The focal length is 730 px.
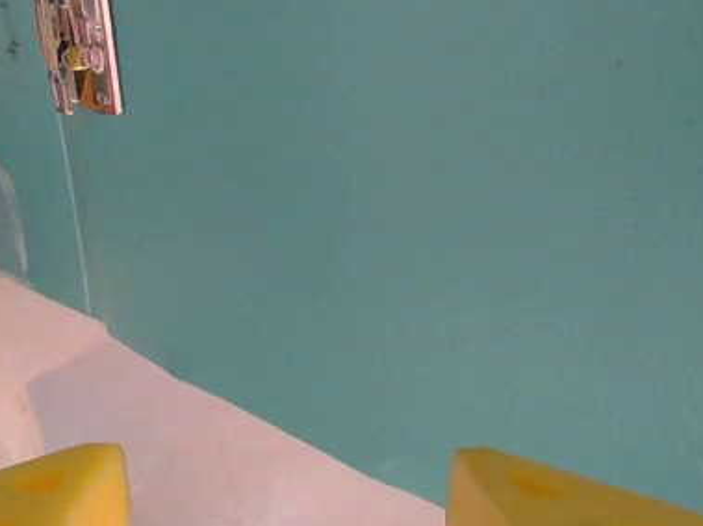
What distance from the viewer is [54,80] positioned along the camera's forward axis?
0.28 metres

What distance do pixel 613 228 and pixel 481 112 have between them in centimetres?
3.9

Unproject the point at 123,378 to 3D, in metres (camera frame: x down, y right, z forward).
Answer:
(0.054, -0.107, 0.336)

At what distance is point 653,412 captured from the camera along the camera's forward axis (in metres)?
0.17

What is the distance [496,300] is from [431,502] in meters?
0.08

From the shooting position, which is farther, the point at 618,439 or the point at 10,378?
the point at 10,378

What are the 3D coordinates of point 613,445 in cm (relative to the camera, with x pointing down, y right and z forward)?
(4.4, 6.3, 18.6)

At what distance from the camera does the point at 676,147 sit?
0.488ft

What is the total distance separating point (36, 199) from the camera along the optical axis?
323mm

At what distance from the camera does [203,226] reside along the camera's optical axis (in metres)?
0.25

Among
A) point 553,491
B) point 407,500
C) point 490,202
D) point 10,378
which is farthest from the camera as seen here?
point 10,378

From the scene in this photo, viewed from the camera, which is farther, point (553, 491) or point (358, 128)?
point (358, 128)

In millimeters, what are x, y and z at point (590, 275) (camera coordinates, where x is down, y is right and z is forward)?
(2, 54, 171)

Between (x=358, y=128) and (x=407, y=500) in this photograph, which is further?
(x=407, y=500)

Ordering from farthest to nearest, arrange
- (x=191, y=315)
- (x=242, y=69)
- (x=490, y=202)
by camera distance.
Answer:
(x=191, y=315), (x=242, y=69), (x=490, y=202)

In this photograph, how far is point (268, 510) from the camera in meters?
0.30

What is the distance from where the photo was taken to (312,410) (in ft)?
0.83

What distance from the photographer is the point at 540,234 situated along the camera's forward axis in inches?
6.87

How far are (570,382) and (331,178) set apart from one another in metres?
0.08

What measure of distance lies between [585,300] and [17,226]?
0.28 m

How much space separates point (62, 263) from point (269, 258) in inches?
5.69

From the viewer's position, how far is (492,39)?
16.2 centimetres

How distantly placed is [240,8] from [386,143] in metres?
0.06
